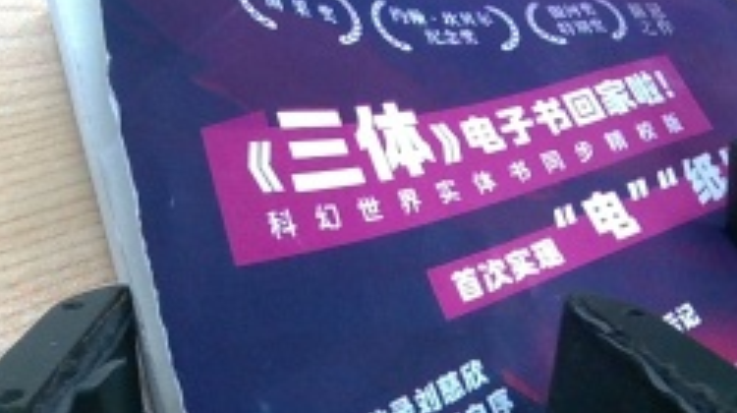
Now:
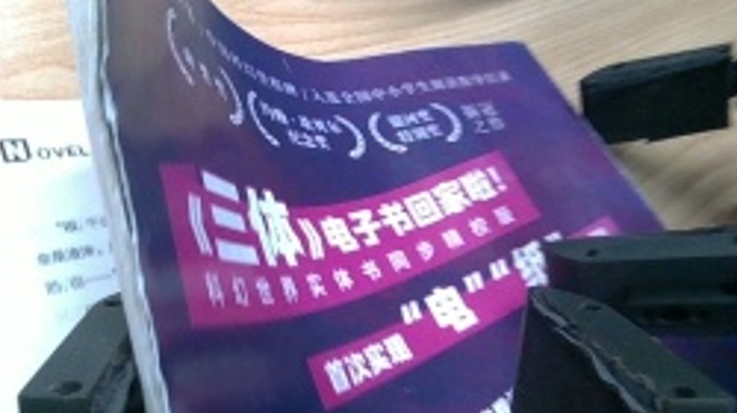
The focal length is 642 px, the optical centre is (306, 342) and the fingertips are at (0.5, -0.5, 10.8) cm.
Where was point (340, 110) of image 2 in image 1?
[493, 0]
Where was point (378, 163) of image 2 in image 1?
[535, 55]
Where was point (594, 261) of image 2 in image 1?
out of view
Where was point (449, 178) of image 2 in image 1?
[613, 77]
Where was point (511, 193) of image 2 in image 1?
[680, 101]
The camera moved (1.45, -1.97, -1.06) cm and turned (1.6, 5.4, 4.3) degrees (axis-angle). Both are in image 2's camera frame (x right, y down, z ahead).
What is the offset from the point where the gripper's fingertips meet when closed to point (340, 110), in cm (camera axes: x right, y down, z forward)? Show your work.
Same point in image 1: (493, 0)
Lens distortion: small
Corrected for the turn = (493, 0) rotated by (-1.6, -5.4, -4.3) degrees = (402, 19)
Disparity in y = 19 - 110 = -91 px
Pixels from centre = 19 - 342 = -323 px
Depth = (focal length * move down - pixels from centre * move ahead) / disparity = (642 * (-1.97) - (-323) * (-1.06)) / (-91) = (-1264.74 - 342.38) / (-91) = -1607.12 / (-91) = 17.7 cm
Right of the camera = (x - centre x) * depth / focal length = (340 - 306) * 17.7 / 642 = 0.9 cm
Down from the camera = (y - centre y) * depth / focal length = (110 - 342) * 17.7 / 642 = -6.4 cm
Offset = (right, down, depth) - fingertips = (0.9, -6.4, 17.7) - (0.5, -0.5, 10.8) = (0.4, -5.9, 6.9) cm
Is that point where the fingertips would close? no
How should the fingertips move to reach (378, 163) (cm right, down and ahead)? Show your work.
Same point in image 1: (535, 55)
Lens distortion: small
Corrected for the turn = (535, 55) rotated by (-1.6, -5.4, -4.3) degrees = (446, 70)
Disparity in y = 70 - 163 = -93 px
Pixels from centre = 70 - 342 = -272 px
Depth = (focal length * move down - pixels from centre * move ahead) / disparity = (642 * (-1.97) - (-272) * (-1.06)) / (-93) = (-1264.74 - 288.32) / (-93) = -1553.06 / (-93) = 16.7 cm
Right of the camera = (x - centre x) * depth / focal length = (378 - 306) * 16.7 / 642 = 1.9 cm
Down from the camera = (y - centre y) * depth / focal length = (163 - 342) * 16.7 / 642 = -4.7 cm
Offset = (right, down, depth) - fingertips = (1.9, -4.7, 16.7) - (0.5, -0.5, 10.8) = (1.4, -4.2, 5.9) cm
Is that point where the fingertips would close? no
